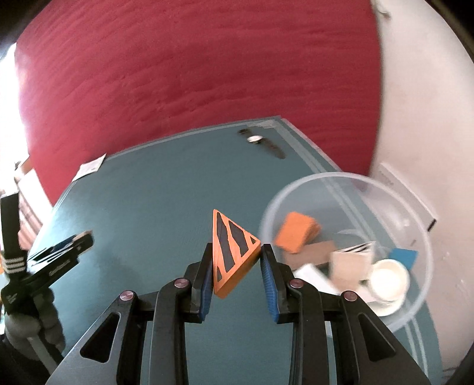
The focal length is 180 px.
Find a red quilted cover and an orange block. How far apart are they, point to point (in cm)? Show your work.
Red quilted cover: at (114, 75), depth ≈ 39.2 cm
Orange block: at (236, 249), depth ≈ 10.6 cm
Gap across the image ≈ 59.8 cm
Depth gap = 39.2 - 10.6 = 28.6 cm
Straight-line distance = √(gap across the image² + depth gap²) = √(59.8² + 28.6²) = 66.3 cm
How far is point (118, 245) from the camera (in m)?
0.241
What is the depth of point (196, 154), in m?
0.416
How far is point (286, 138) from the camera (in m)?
0.424
